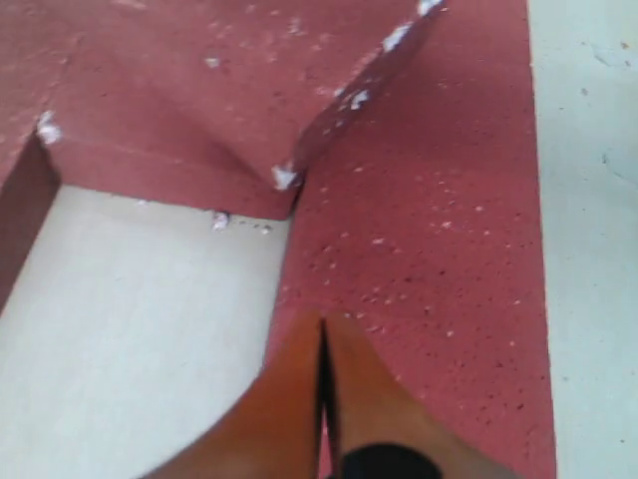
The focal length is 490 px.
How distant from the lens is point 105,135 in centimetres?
23.4

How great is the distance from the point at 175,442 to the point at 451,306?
5.44 inches

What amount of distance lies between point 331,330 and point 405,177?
0.161 m

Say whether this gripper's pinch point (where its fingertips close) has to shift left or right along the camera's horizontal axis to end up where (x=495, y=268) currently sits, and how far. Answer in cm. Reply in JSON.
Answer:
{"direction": "right", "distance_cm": 8.4}

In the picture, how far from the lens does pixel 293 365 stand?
0.290 ft

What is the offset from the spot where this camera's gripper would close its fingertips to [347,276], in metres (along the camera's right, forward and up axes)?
(0.012, 0.103, 0.005)

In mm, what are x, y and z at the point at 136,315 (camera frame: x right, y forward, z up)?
(-89, 243, -49)

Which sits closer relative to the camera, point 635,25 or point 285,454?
point 285,454

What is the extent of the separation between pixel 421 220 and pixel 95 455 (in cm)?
18.1

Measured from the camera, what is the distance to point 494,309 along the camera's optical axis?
8.98 inches

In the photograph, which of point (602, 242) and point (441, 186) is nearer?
point (441, 186)

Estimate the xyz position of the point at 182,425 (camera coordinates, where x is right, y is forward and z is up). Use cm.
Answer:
(-6.1, 22.6, -9.5)

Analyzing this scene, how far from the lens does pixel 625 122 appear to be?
37.2 cm

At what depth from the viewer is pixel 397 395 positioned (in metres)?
0.079

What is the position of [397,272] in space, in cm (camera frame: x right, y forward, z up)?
(3.7, 22.8, -2.6)

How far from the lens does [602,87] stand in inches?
15.15

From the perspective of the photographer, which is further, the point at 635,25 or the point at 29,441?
the point at 635,25

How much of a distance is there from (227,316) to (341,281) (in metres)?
0.068

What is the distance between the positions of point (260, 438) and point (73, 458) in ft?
0.620

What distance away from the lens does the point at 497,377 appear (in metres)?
0.215

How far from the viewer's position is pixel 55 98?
0.237m

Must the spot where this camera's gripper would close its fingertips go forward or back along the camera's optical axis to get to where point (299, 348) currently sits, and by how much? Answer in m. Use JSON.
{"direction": "back", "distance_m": 0.025}

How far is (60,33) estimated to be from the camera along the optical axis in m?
0.253

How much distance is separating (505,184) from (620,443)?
150 millimetres

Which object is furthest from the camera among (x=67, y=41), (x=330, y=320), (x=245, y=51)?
(x=67, y=41)

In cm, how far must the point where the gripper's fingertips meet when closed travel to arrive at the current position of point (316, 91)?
11.4

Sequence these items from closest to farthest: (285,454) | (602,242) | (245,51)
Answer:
1. (285,454)
2. (245,51)
3. (602,242)
